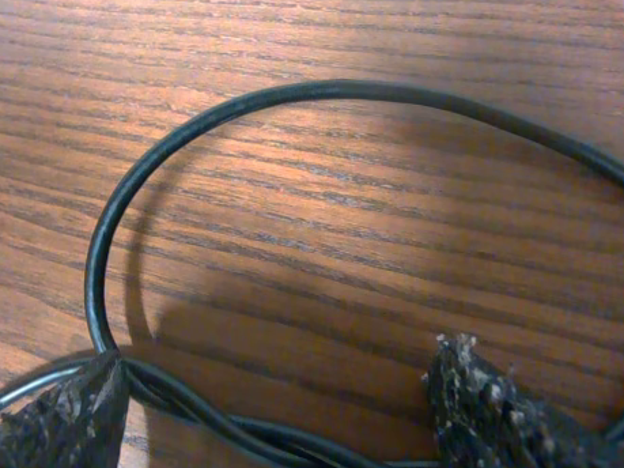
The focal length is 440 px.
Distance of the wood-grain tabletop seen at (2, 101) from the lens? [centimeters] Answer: 12.9 cm.
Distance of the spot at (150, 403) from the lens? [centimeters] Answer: 10.2 cm.
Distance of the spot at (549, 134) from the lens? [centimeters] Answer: 11.3 cm.
